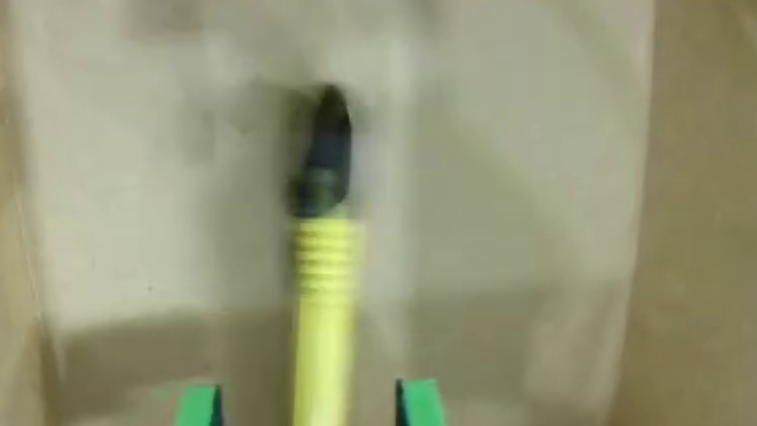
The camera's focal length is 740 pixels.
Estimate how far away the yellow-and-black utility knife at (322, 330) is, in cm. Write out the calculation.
Real size ≈ 1.6 cm
Endpoints: (294, 330), (355, 330)
Size in the image = 355 - 294 = 61 px
Depth = focal length * real size / size in the image = 740 * 1.6 / 61 = 19.4 cm
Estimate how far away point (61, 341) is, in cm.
20.5
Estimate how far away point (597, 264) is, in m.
0.214
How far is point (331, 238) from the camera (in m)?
0.182
